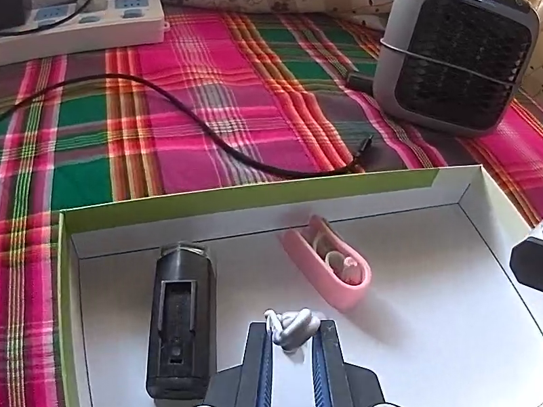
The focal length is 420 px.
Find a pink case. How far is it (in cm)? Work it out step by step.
Position in the image: (344, 294)
Edge pixels: (294, 229), (362, 296)
Apparent size = sqrt((362 - 294)**2 + (296 - 229)**2) = 95 px
Actual size ~ 4.6 cm
Distance from the camera = focal length * actual size / apparent size = 420 * 4.6 / 95 = 20.3 cm
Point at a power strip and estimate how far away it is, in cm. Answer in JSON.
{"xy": [133, 19], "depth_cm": 32.4}
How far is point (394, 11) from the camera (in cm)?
27.3
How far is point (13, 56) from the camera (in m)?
0.293
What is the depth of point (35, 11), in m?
0.320
